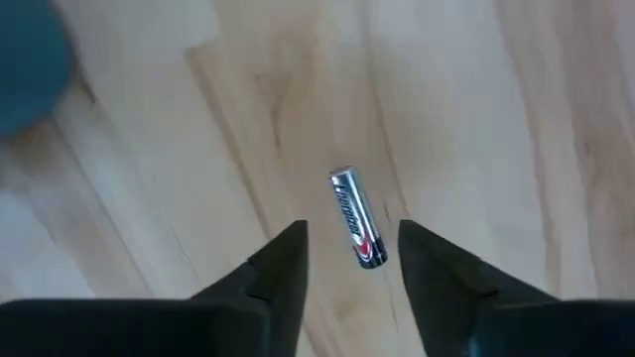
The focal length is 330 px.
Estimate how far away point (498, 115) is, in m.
0.144
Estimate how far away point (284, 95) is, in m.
0.150
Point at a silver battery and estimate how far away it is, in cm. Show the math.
Pixel: (355, 218)
Edge pixels: (339, 170), (376, 267)
Size in the image = sqrt((376 - 339)^2 + (267 - 170)^2) = 104 px
Actual size ≈ 5.1 cm
Distance = focal length * actual size / size in the image = 330 * 5.1 / 104 = 16.2 cm
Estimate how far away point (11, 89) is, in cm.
11.5
